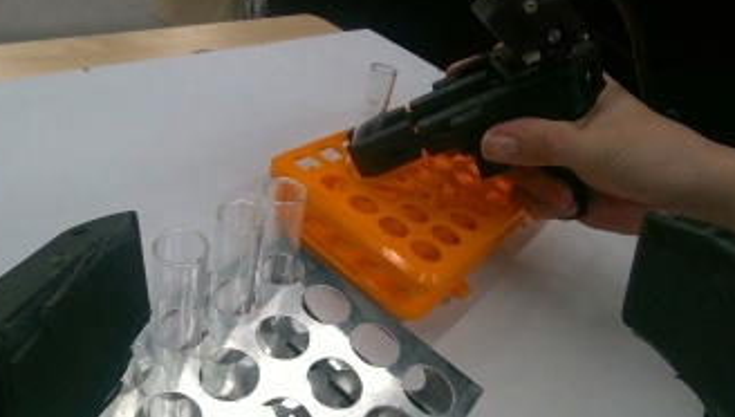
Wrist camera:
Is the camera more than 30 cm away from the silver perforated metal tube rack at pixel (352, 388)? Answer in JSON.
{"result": false}
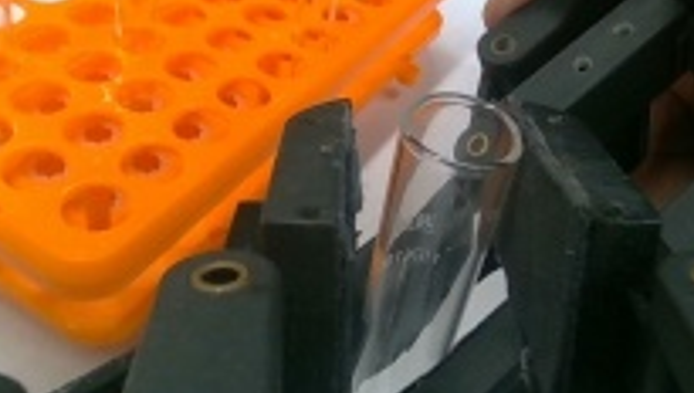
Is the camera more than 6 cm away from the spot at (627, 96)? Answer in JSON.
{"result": true}
